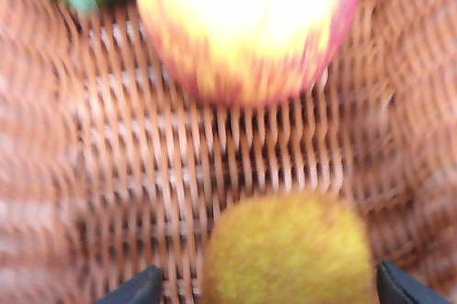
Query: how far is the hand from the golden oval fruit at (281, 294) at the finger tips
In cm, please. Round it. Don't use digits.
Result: One centimetre.
